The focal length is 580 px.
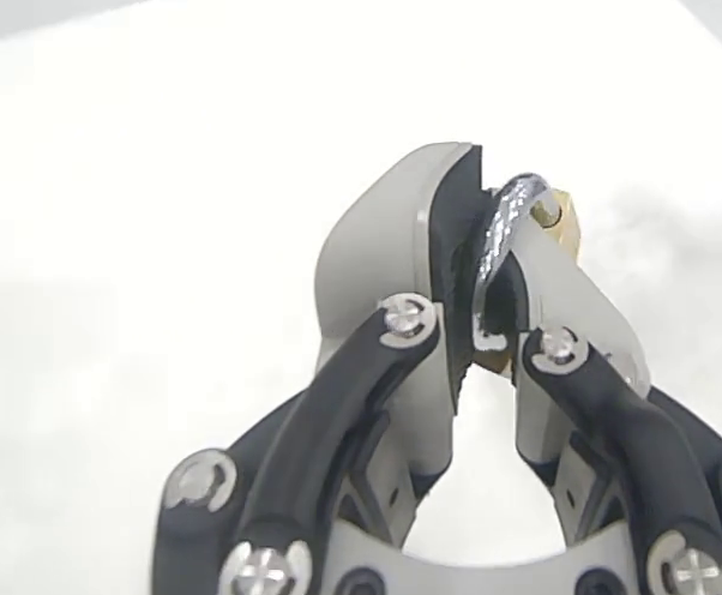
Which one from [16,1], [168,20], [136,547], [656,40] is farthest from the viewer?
[16,1]

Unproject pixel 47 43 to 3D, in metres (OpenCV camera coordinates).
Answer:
(-0.199, -0.160, 0.384)

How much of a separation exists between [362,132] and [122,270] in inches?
6.99

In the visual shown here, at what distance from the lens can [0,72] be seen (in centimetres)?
37.1

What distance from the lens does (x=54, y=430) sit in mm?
316

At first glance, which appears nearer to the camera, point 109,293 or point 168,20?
point 109,293

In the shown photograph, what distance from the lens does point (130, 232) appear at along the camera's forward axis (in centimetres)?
35.5

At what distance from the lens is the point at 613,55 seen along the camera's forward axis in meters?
0.516

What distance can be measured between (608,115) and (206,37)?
34.3 cm

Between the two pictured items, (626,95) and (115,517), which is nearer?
(115,517)

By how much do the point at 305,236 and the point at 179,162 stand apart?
0.090 meters

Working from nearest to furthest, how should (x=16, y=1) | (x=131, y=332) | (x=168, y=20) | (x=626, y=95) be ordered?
(x=131, y=332)
(x=168, y=20)
(x=626, y=95)
(x=16, y=1)

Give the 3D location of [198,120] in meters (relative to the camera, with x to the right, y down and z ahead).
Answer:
(-0.106, -0.115, 0.389)

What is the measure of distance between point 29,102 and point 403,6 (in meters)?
0.285

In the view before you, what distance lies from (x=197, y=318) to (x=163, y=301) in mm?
20

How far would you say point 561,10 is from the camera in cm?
52.3

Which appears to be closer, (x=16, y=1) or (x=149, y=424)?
(x=149, y=424)

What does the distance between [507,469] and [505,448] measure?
0.040 ft

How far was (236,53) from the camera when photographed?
415 millimetres

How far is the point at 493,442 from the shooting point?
0.356 meters

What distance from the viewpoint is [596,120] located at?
47.6 centimetres

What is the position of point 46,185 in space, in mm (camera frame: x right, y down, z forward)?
(-175, -64, 354)

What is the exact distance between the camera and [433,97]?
0.441 meters
